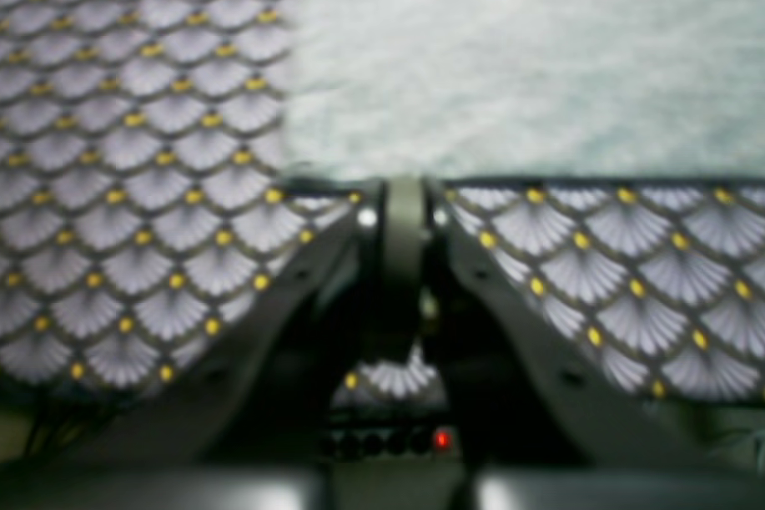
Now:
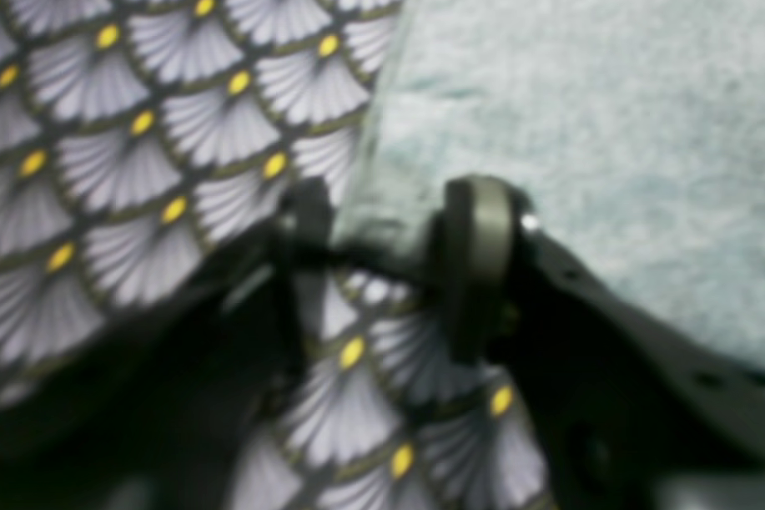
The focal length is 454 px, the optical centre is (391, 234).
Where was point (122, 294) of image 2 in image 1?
[178, 246]
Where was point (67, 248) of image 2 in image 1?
[143, 231]
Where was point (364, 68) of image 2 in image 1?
[275, 90]
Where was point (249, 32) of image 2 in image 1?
[206, 92]
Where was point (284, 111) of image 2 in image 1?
[237, 128]
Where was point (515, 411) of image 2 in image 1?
hidden
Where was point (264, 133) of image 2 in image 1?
[228, 143]
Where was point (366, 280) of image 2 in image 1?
[304, 201]
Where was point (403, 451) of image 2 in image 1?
hidden
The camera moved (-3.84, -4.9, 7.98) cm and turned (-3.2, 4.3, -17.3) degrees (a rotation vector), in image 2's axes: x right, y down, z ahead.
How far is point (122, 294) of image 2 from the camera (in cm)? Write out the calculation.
Same point in image 1: (178, 246)
Lens distortion: small
Corrected for the turn = (178, 246) rotated by (3.2, -4.3, 17.3) degrees = (145, 149)
Parallax in y = 149 - 294 = -145 px
Pixels from centre = 149 - 234 = -85 px
Depth = (focal length × move down - pixels from centre × move ahead) / parallax = (454 × (-4.9) - (-85) × 7.98) / (-145) = (-2224.6 - (-678.3)) / (-145) = -1546.3 / (-145) = 10.7 cm
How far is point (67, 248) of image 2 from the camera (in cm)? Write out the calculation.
Same point in image 1: (143, 231)
Lens distortion: small
Corrected for the turn = (143, 231) rotated by (3.2, -4.3, 17.3) degrees = (112, 122)
Parallax in y = 122 - 248 = -126 px
Pixels from centre = 122 - 234 = -112 px
Depth = (focal length × move down - pixels from centre × move ahead) / parallax = (454 × (-4.9) - (-112) × 7.98) / (-126) = (-2224.6 - (-893.76)) / (-126) = -1330.84 / (-126) = 10.6 cm
